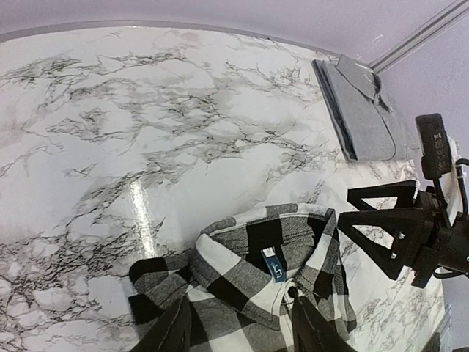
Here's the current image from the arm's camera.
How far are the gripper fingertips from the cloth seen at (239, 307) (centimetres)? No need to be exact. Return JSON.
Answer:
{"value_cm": 12}
